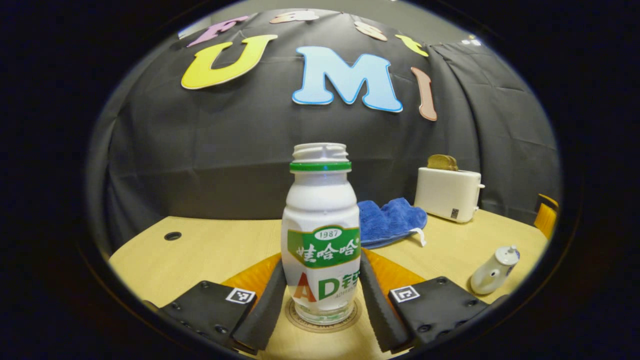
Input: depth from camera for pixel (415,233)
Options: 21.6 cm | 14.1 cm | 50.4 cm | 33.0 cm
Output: 33.0 cm
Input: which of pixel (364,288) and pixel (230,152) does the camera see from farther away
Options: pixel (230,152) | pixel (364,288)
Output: pixel (230,152)
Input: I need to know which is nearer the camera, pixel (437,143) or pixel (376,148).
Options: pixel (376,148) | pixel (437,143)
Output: pixel (376,148)
